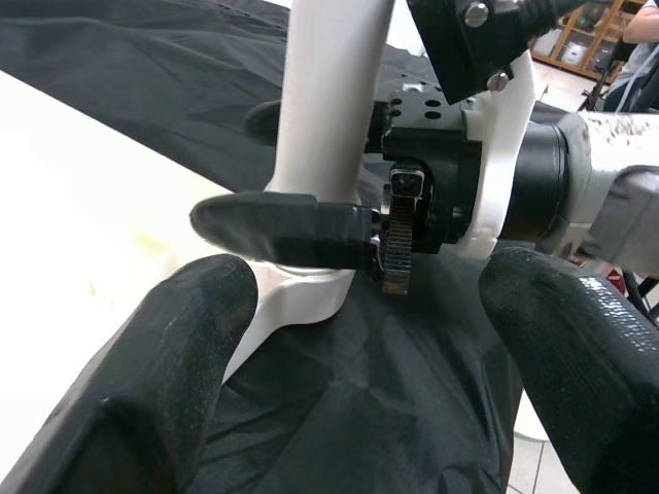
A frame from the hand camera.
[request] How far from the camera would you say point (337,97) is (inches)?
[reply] 5.8 inches
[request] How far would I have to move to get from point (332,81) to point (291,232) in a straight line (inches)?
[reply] 2.2 inches
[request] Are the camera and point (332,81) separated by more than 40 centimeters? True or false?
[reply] False
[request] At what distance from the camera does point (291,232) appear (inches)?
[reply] 5.3 inches
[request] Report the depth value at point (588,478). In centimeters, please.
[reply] 6.5 centimeters
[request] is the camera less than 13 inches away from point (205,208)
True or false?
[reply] True
